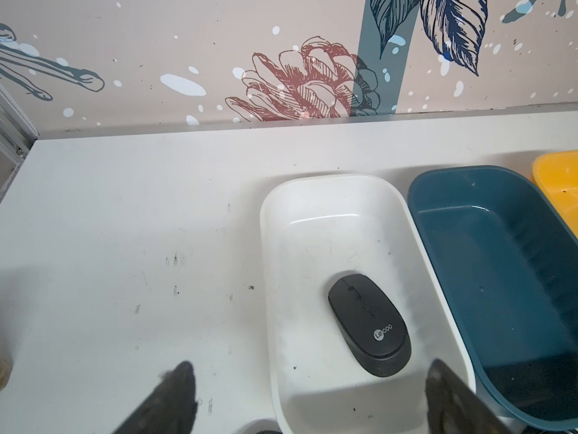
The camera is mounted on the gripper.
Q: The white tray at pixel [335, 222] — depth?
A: Around 379 mm.
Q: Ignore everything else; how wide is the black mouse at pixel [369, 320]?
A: Around 58 mm.
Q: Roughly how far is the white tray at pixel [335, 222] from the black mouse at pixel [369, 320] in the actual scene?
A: Around 131 mm.
